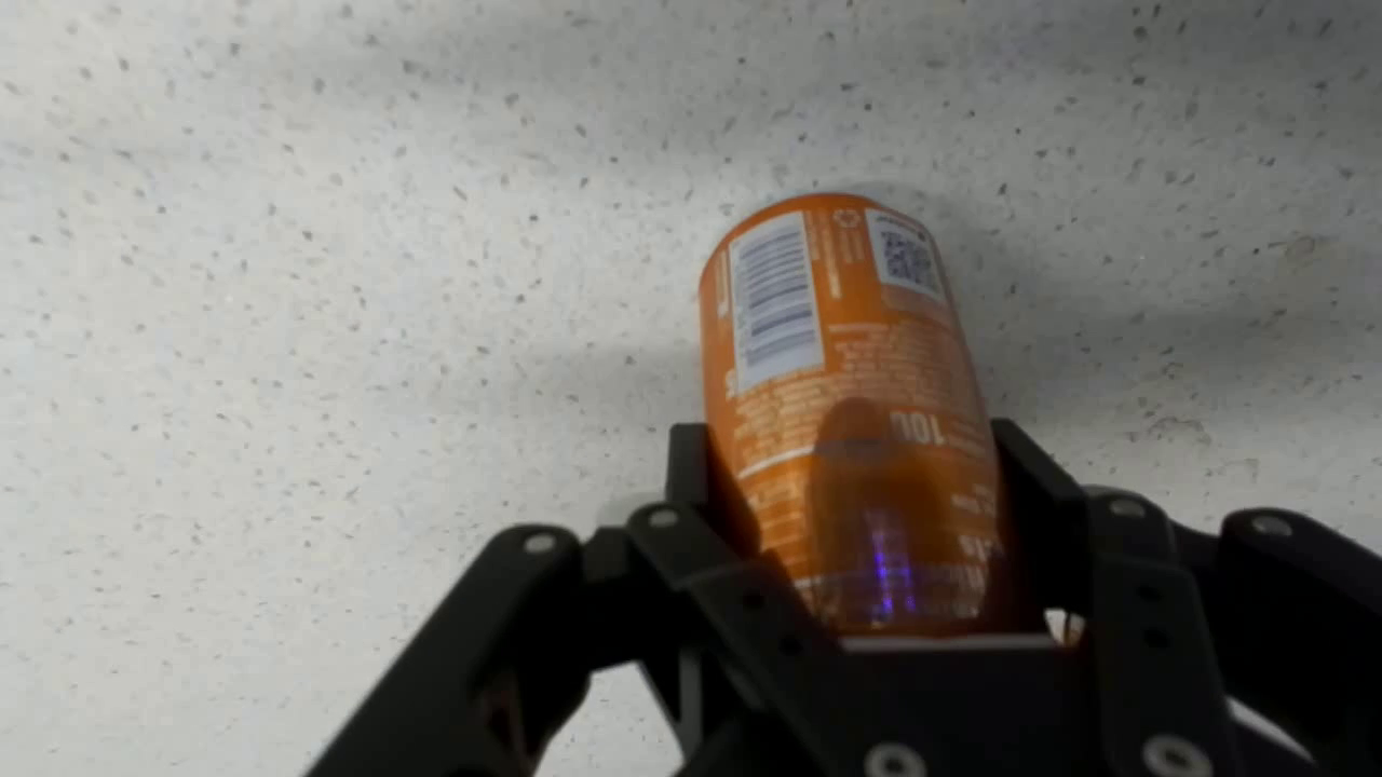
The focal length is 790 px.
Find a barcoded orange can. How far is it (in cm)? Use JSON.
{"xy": [851, 440], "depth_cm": 13.4}
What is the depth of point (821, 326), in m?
0.15
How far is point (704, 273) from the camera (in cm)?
18.5
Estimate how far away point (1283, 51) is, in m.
0.17
